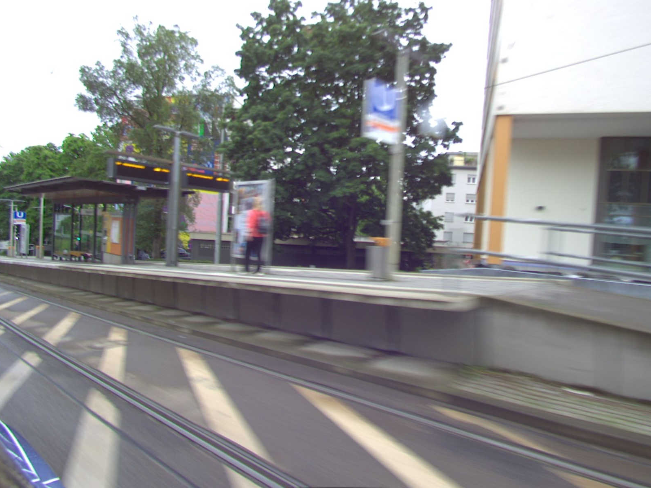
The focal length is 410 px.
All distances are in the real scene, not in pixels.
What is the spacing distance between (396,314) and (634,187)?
49.3 ft

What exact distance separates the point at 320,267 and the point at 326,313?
92.7 ft

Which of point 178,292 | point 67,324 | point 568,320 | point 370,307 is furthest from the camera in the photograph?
point 67,324

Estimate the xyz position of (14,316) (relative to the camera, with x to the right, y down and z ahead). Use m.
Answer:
(-9.94, 2.27, 13.40)

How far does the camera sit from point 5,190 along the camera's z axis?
6210 centimetres

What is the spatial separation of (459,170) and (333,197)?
40084mm

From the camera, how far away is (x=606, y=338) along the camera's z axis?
13.8 ft

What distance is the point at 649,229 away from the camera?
1570cm

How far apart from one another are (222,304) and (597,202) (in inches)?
607

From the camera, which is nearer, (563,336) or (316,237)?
(563,336)

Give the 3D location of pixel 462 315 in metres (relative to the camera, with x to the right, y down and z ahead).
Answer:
(1.80, 0.91, 5.26)

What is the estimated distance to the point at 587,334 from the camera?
14.2 ft

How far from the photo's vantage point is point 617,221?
16021mm

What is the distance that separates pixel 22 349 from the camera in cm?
843

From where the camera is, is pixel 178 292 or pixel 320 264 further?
pixel 320 264

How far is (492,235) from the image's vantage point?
55.6 ft

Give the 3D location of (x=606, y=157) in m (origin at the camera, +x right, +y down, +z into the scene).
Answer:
(11.06, -3.29, 15.54)

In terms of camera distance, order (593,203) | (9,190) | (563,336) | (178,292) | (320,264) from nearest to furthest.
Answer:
(563,336) < (178,292) < (593,203) < (320,264) < (9,190)

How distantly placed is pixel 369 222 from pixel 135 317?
2156 centimetres

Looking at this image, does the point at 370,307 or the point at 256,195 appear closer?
the point at 370,307

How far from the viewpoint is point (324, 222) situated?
2617 cm

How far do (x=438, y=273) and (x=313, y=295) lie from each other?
2671cm

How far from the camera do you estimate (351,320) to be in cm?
505
